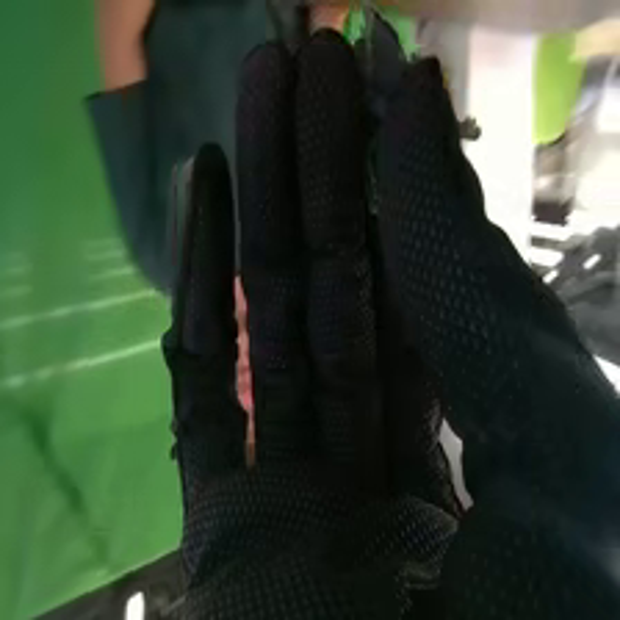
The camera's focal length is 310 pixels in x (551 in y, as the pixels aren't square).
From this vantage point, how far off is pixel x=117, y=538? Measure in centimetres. 127.0
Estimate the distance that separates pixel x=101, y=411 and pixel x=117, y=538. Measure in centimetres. 32.7
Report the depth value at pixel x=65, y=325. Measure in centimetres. 108.0
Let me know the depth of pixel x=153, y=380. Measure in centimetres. 124.4
